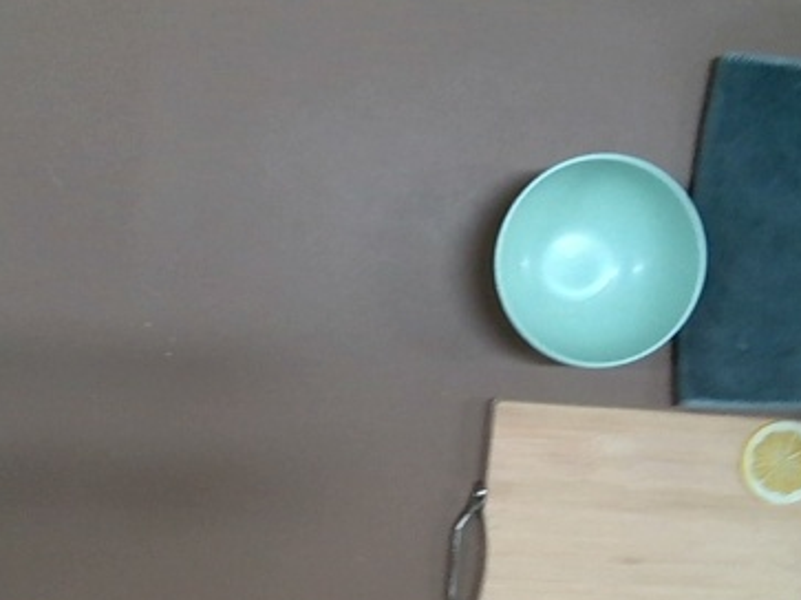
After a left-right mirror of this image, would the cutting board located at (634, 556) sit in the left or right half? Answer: left
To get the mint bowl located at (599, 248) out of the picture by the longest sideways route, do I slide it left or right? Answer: left
